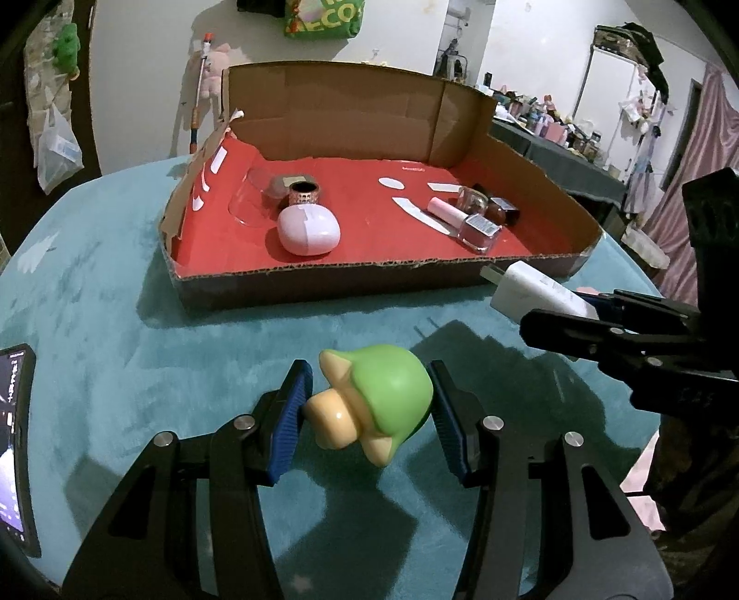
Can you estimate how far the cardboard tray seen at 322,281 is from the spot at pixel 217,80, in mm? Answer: About 1241 mm.
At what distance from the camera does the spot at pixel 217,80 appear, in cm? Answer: I'd estimate 80.3 cm.
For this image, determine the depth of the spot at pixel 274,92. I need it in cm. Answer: Maybe 26.9 cm.
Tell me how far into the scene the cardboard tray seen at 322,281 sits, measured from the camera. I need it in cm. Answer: About 16.1 cm.
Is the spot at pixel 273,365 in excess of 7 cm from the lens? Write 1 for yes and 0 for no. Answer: 1
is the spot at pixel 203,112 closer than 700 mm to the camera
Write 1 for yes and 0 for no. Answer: 0
